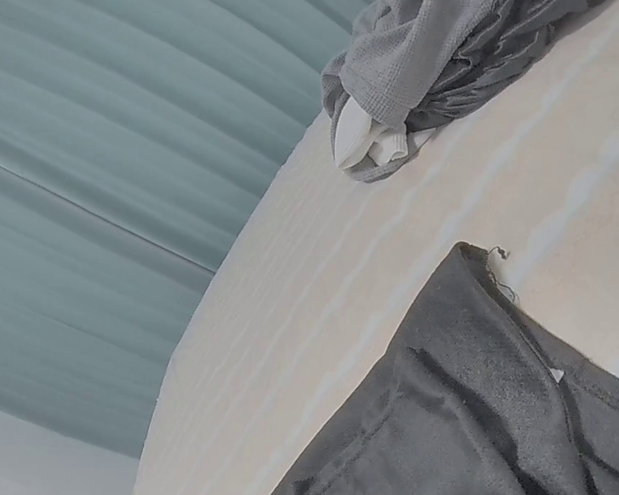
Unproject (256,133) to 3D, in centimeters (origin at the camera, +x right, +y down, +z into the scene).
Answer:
(-22.6, -47.8, 161.4)

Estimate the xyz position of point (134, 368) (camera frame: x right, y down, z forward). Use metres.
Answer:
(-1.044, 0.643, 2.047)

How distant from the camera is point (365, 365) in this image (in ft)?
0.75

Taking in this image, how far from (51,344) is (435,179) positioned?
7.681 feet

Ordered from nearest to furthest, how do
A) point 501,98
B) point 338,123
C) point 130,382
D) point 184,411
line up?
1. point 501,98
2. point 338,123
3. point 184,411
4. point 130,382

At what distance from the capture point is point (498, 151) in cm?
23.0

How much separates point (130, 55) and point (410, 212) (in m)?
1.60

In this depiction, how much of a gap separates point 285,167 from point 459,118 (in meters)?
0.98

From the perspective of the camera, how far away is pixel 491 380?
13.1cm

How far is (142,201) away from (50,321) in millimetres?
894

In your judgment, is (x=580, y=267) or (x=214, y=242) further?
(x=214, y=242)

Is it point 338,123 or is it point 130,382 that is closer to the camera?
point 338,123

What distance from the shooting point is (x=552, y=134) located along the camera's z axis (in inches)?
7.54

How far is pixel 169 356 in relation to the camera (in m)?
2.04

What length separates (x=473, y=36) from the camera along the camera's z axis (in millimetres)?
276

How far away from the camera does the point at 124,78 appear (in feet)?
4.86

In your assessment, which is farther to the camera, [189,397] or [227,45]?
[227,45]

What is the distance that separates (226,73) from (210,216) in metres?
0.61

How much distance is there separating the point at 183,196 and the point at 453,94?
1562mm

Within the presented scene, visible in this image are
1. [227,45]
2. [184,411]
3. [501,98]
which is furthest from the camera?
[227,45]

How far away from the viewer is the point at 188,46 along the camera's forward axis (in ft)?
4.78

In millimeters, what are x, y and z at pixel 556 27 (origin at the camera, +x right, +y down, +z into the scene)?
(185, -194, 253)

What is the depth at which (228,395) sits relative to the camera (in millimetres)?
487
